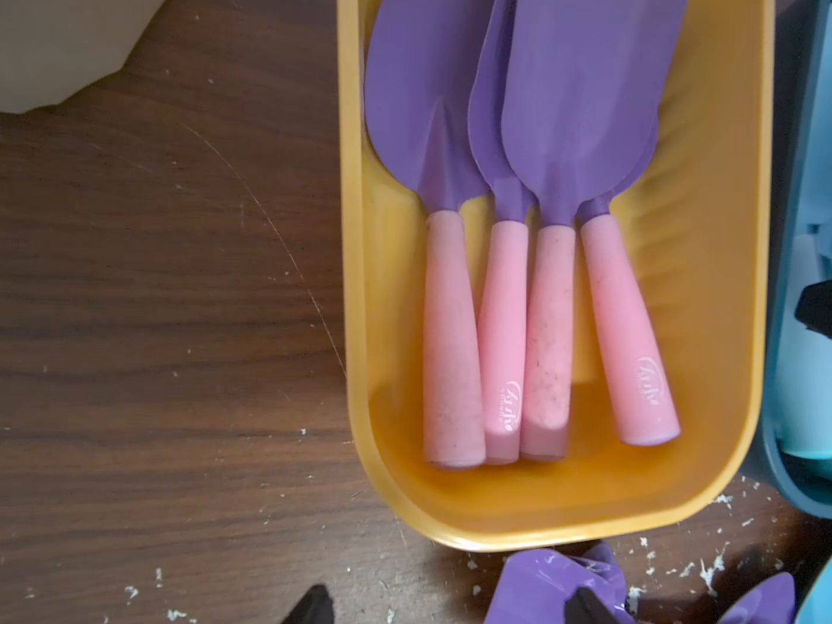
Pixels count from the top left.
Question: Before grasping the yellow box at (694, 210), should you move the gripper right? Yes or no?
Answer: yes

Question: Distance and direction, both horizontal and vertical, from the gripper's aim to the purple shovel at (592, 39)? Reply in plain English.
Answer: The move is 2.6 in to the right and 4.9 in up.

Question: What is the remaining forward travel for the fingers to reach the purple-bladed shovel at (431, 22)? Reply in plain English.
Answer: Still 5.8 in.

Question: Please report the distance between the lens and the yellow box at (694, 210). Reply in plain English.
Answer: The depth is 7.2 in.

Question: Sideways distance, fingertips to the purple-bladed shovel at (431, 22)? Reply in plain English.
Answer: 0.2 in to the left, more or less.

